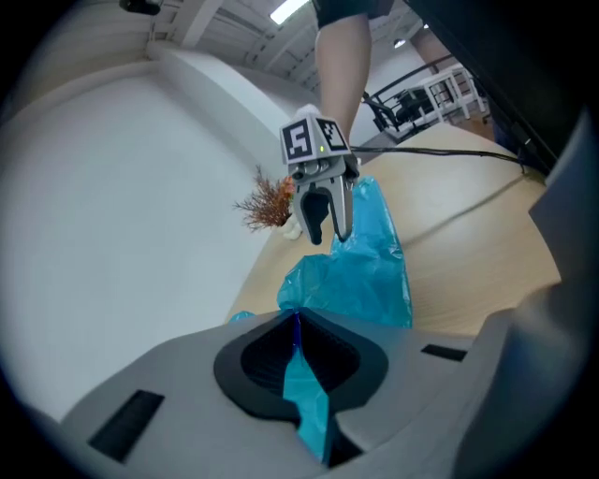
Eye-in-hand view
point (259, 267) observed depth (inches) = 28
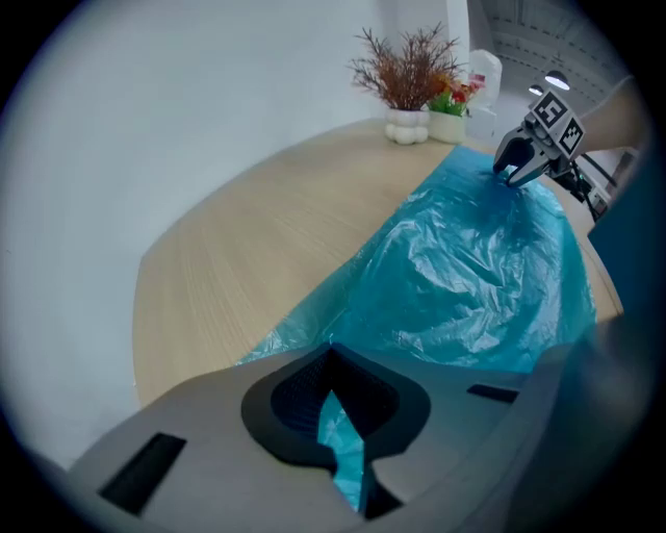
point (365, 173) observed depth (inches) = 10
